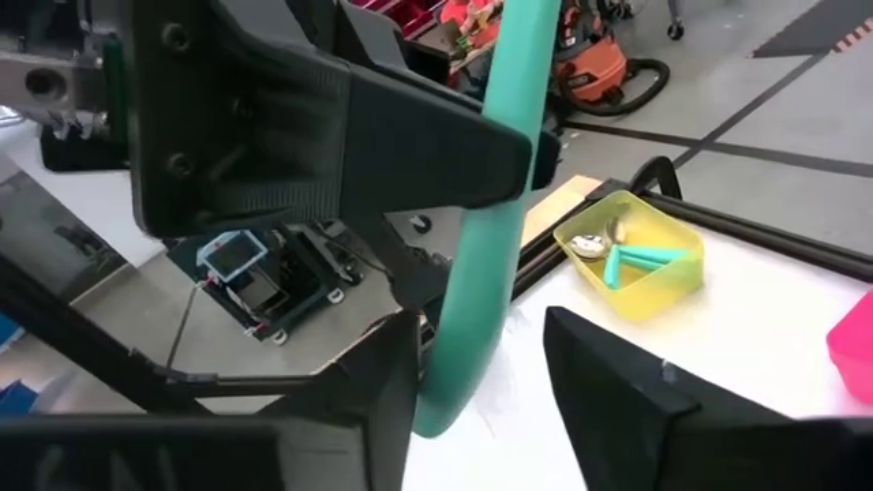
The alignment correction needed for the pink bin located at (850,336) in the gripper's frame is 34.1cm right and 14.6cm down.
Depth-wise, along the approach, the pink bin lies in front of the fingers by 22.8cm.
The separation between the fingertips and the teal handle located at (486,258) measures 2.3cm.
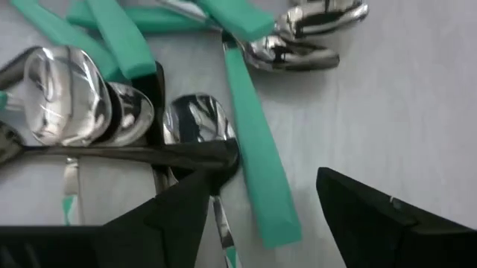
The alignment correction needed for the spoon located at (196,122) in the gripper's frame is 3.3cm left and 1.8cm up.
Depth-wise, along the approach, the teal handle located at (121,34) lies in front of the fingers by 5.3cm.
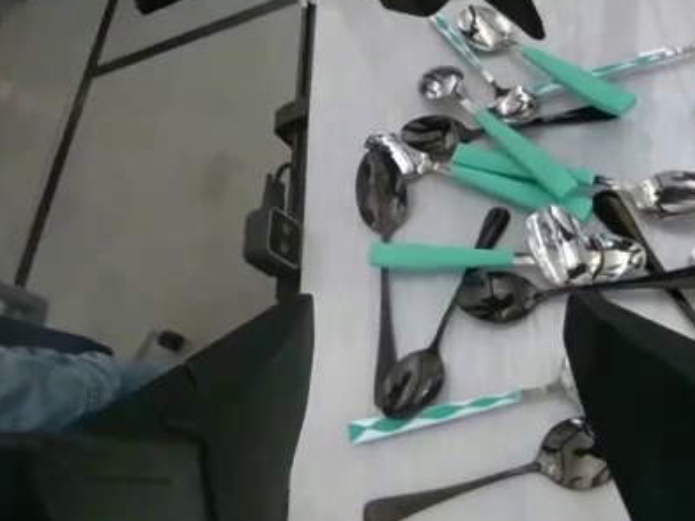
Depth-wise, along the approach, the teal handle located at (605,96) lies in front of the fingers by 32.3cm.
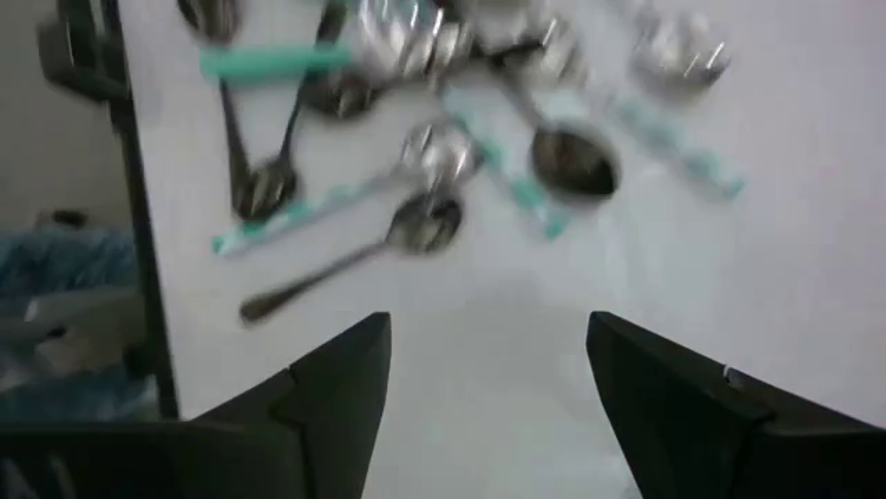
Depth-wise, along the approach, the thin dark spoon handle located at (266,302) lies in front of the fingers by 18.2cm.
